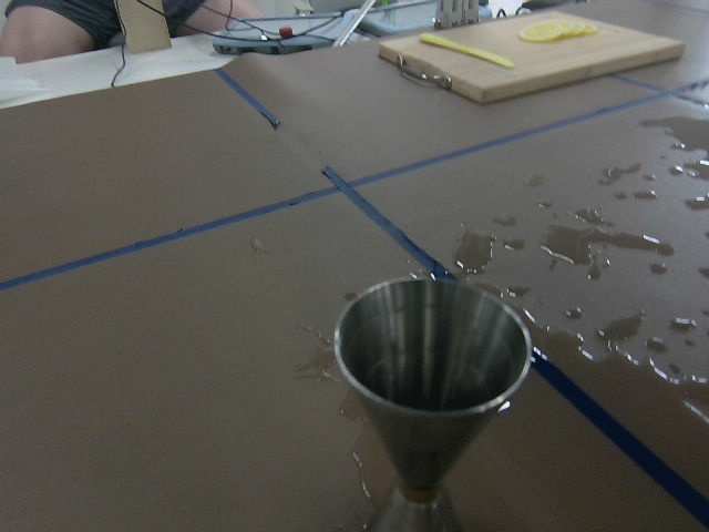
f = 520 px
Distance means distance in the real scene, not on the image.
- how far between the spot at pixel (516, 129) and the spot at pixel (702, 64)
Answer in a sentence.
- The distance of the spot at pixel (516, 129) from the spot at pixel (702, 64) is about 32.1 centimeters.
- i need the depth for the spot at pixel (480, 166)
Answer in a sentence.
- From the lens, the spot at pixel (480, 166) is about 44.7 centimeters away.
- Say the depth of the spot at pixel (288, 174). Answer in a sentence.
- The spot at pixel (288, 174) sits 45.3 centimeters from the camera.
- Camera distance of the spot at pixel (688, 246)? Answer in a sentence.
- The camera sees the spot at pixel (688, 246) at a depth of 34.3 centimeters.
